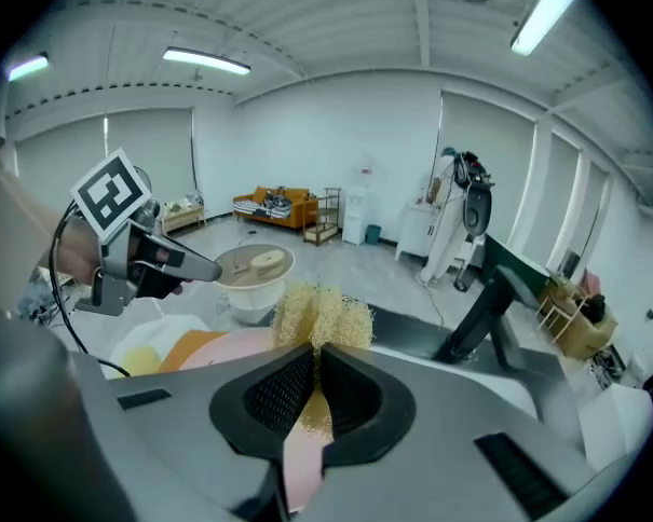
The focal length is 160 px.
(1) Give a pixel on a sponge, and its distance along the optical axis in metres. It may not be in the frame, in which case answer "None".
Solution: column 324, row 313, 0.10 m
